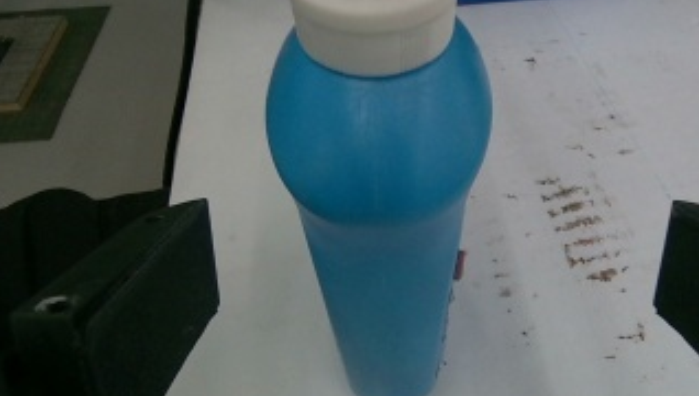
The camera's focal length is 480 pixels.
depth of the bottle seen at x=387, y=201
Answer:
Approx. 9.7 centimeters.
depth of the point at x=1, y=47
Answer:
Approx. 149.1 centimeters.
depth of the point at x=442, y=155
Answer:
Approx. 9.5 centimeters.
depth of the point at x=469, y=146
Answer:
Approx. 9.8 centimeters.
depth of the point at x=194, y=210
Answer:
Approx. 8.9 centimeters.
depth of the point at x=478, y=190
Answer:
Approx. 28.4 centimeters.
